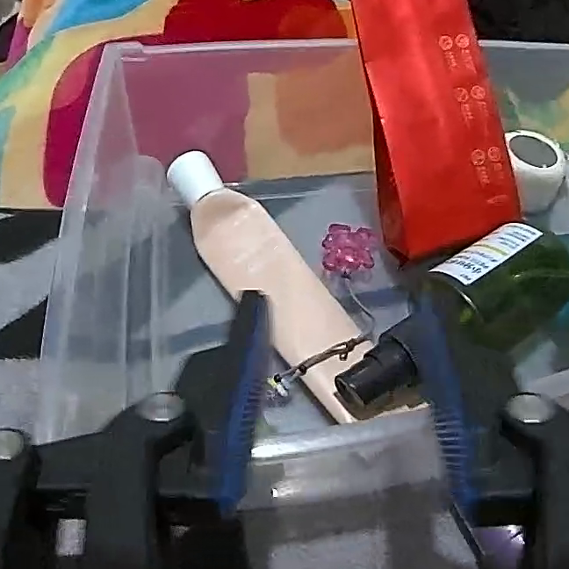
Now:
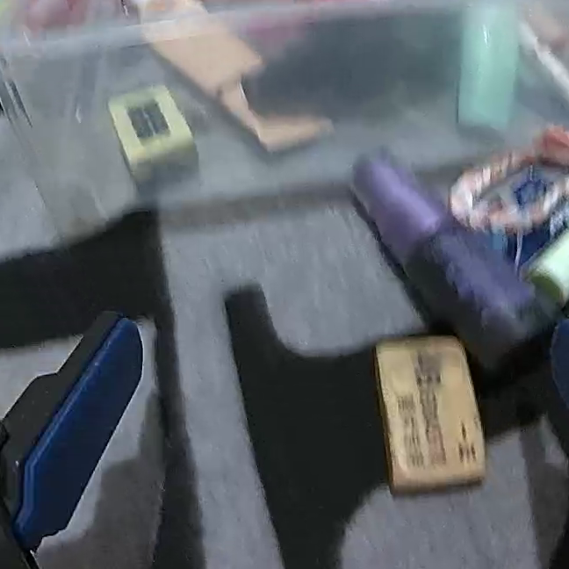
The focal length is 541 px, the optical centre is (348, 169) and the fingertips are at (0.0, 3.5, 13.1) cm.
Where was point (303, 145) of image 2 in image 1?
[400, 442]
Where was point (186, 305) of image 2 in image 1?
out of view
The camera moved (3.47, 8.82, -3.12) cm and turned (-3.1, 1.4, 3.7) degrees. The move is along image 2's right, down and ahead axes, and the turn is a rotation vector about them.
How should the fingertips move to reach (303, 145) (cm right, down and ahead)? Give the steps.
In image 1: (400, 442)
Lens distortion: too large to triangulate
Estimated depth ≈ 17.8 cm
Right of the camera = (x − centre x) × depth ÷ focal length = (303 − 348) × 17.8 ÷ 541 = -1.5 cm
Down from the camera = (y − centre y) × depth ÷ focal length = (145 − 169) × 17.8 ÷ 541 = -0.8 cm
From the fingertips = (right, down, depth) − fingertips = (-1.5, -0.8, 17.8) − (0.0, 3.5, 13.1) = (-1.5, -4.3, 4.7) cm
If I closed now, would that point be between the fingertips? no
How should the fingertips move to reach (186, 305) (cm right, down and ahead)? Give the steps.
In image 1: out of view, so can't triangulate
Estimated depth ≈ 15.3 cm
Right of the camera ≈ -4.9 cm
Down from the camera ≈ 4.1 cm
From the fingertips = (right, down, depth) − fingertips = (-4.9, 4.1, 15.3) − (0.0, 3.5, 13.1) = (-4.9, 0.6, 2.2) cm
If I closed now, would that point be between the fingertips? no
